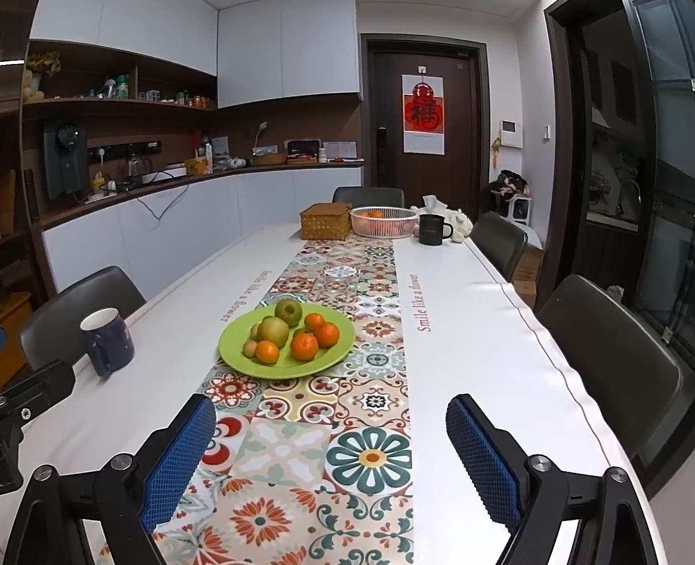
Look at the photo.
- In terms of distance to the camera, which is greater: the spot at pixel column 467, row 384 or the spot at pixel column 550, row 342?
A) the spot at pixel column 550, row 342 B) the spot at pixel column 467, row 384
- A) the spot at pixel column 550, row 342
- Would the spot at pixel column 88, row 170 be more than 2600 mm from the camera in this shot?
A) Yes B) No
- B) No
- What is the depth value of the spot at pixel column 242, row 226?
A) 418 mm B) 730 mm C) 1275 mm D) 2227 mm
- D) 2227 mm
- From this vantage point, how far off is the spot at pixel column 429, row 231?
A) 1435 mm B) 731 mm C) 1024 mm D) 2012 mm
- C) 1024 mm
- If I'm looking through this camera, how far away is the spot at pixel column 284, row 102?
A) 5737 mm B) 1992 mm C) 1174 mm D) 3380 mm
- B) 1992 mm
